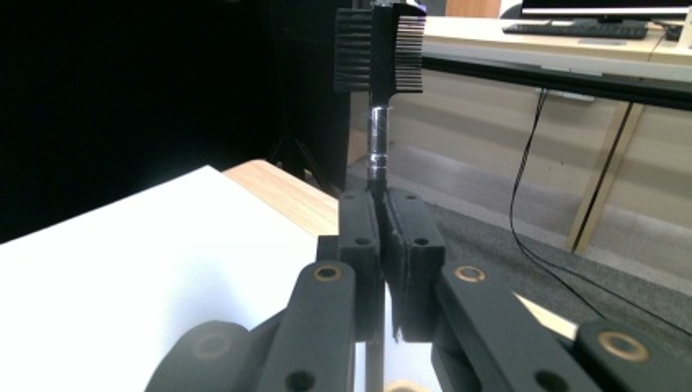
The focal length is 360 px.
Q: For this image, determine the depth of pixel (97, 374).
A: About 308 mm
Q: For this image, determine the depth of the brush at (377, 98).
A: About 102 mm
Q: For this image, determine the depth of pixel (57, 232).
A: About 489 mm
